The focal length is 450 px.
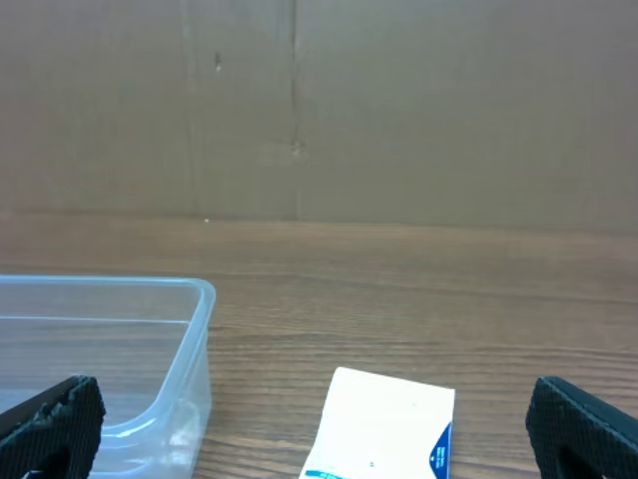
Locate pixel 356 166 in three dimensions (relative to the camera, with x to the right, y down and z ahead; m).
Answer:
(0.051, -0.100, 0.618)

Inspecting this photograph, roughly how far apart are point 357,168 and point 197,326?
15.81 inches

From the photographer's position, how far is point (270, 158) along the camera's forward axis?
62.4cm

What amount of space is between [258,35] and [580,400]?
0.572 metres

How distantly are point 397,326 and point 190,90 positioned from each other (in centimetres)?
41.1

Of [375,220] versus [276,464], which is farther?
[375,220]

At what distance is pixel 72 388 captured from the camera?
0.085 metres

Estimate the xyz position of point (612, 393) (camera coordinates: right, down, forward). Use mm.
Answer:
(224, 118, 346)

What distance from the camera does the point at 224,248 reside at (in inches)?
22.40

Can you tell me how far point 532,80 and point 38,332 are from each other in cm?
59.5

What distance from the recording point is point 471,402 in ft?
1.114

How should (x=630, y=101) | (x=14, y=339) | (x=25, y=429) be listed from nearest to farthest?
(x=25, y=429) < (x=14, y=339) < (x=630, y=101)

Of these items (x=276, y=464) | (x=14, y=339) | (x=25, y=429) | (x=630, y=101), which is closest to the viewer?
(x=25, y=429)

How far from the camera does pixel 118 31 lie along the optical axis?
1.871 ft

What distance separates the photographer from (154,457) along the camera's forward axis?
0.236 metres

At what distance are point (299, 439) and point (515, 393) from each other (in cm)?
17.0

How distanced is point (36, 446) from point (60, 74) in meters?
0.661

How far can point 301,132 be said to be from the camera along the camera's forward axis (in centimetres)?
60.6

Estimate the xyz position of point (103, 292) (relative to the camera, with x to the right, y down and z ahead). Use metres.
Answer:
(-0.158, 0.039, 0.324)

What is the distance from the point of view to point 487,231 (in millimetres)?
609

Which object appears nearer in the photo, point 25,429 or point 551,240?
point 25,429

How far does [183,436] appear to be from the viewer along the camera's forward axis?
0.896 feet
